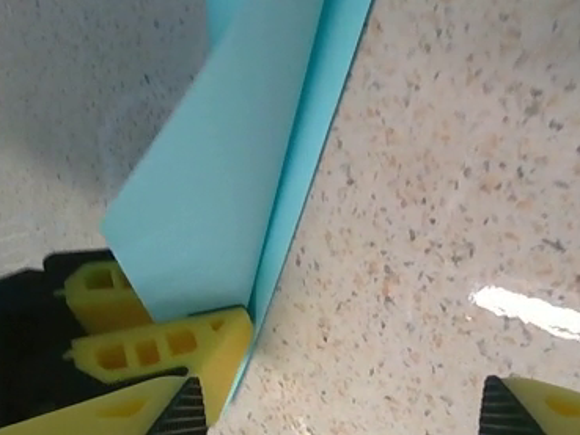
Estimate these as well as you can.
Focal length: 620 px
The blue paper at (200,223) sits 19cm from the camera.
The blue paper at (200,223) is positioned to the gripper's left.
